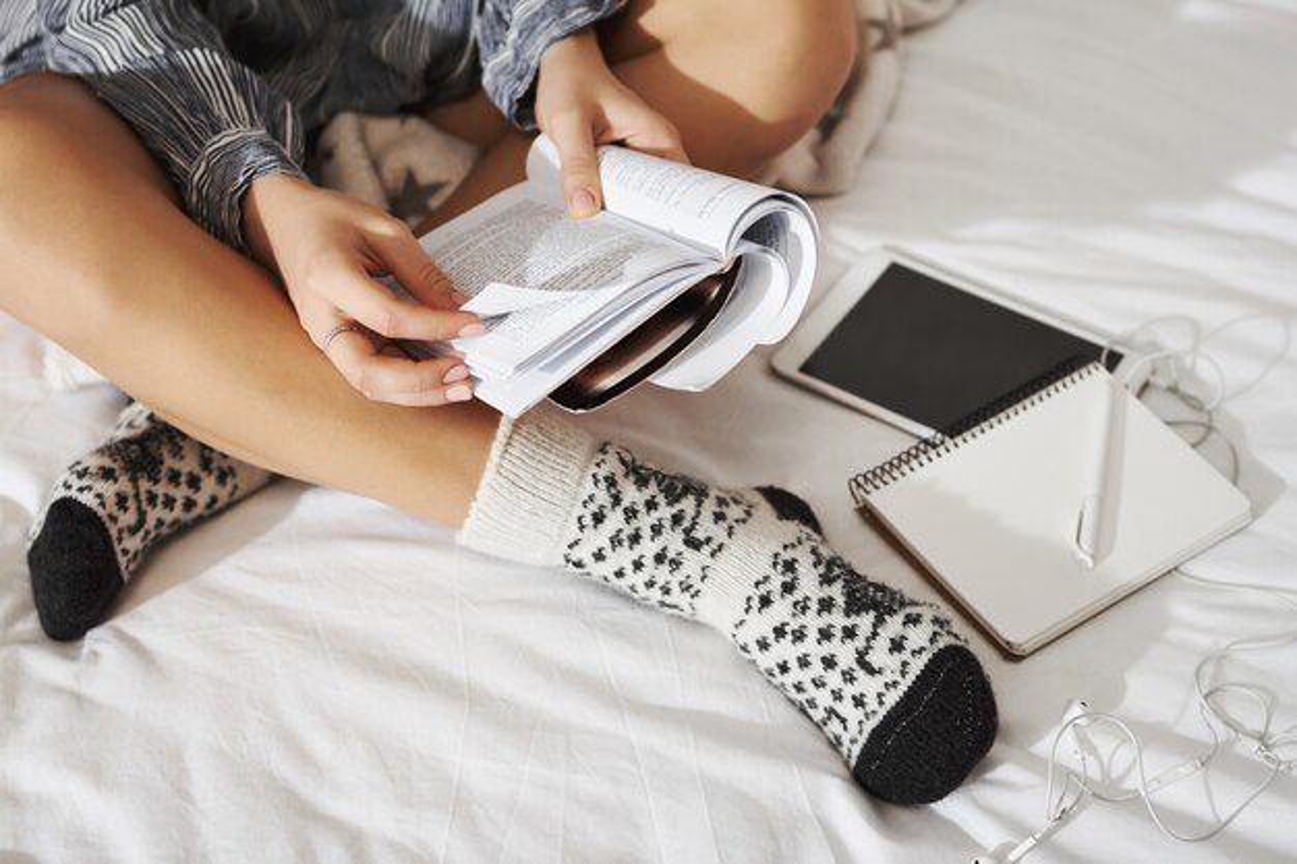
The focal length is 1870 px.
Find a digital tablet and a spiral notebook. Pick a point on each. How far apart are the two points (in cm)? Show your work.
Digital tablet: at (931, 342), depth ~ 113.1 cm
Spiral notebook: at (1036, 500), depth ~ 103.6 cm
Difference in the image plane ~ 10.2 cm
Depth difference = 113.1 - 103.6 = 9.5 cm
Total distance = sqrt(difference in the image plane**2 + depth difference**2) = sqrt(10.2**2 + 9.5**2) = 13.9 cm
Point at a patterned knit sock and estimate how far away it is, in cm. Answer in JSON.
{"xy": [751, 597], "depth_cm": 98.1}
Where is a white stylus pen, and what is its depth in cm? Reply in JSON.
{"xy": [1097, 483], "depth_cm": 103.4}
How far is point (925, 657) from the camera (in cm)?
95.1
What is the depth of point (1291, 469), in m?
1.06
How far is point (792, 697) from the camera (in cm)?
97.8
